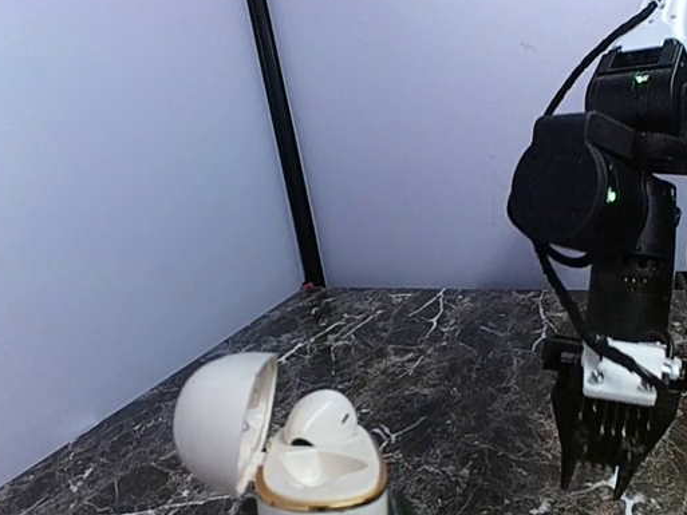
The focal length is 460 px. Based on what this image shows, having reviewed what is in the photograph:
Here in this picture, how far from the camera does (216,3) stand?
0.78 meters

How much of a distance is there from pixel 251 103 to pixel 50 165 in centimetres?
44.4

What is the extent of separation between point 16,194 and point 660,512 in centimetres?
74.3

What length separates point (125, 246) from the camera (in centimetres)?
62.4

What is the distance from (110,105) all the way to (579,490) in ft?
2.42

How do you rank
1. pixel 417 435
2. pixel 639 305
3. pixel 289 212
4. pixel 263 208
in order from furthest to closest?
pixel 289 212 → pixel 263 208 → pixel 417 435 → pixel 639 305

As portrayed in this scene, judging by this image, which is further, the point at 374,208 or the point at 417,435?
the point at 374,208

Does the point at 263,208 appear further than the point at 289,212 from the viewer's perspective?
No

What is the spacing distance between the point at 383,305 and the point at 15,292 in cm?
56.2

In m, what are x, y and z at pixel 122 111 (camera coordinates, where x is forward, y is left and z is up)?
(0.615, 0.330, 0.224)

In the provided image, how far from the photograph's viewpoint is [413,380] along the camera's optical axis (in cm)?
52.5

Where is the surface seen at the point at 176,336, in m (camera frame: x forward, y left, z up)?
(0.699, 0.269, -0.127)

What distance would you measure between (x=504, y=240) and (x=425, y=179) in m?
0.18

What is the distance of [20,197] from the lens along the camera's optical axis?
481 mm

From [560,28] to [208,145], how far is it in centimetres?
62.9

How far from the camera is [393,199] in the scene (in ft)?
2.88

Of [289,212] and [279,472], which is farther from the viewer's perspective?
[289,212]

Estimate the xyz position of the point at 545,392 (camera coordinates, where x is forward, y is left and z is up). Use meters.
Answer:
(0.441, -0.216, -0.141)

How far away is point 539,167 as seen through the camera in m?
0.22

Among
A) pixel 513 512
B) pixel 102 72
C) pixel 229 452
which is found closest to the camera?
pixel 229 452

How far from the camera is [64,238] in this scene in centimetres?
53.7

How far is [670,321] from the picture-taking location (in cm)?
50.3

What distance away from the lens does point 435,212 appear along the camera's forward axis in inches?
33.04
